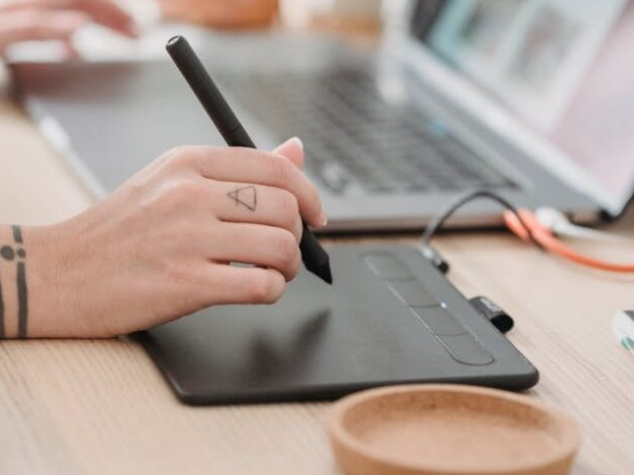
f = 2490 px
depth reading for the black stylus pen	1.2 meters
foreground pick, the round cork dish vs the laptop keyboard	the round cork dish
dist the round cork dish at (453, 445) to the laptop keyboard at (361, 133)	0.4 meters
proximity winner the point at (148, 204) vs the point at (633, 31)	the point at (148, 204)
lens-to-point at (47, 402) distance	1.1 meters
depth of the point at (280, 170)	1.2 meters
